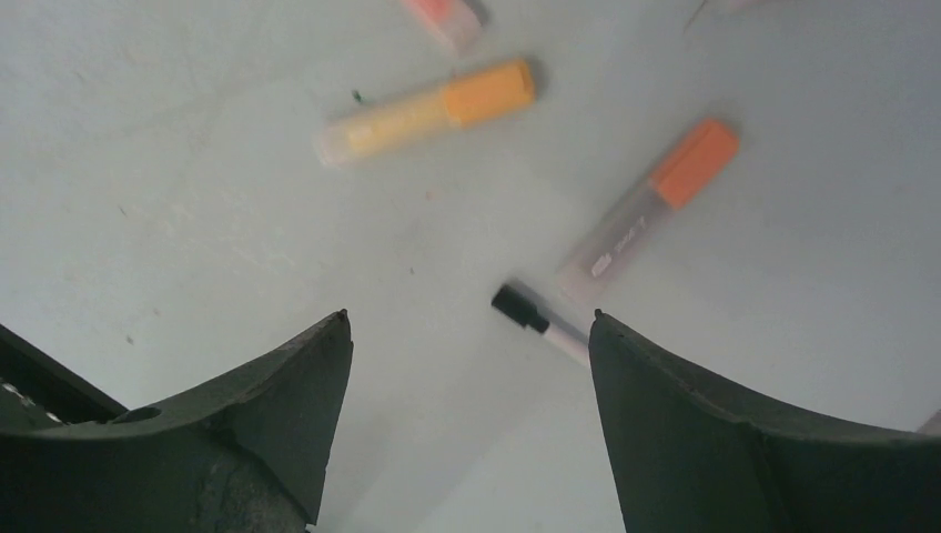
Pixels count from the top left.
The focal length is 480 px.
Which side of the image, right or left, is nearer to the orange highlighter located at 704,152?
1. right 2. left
1
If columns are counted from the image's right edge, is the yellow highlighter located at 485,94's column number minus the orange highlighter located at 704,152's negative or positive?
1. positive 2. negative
1
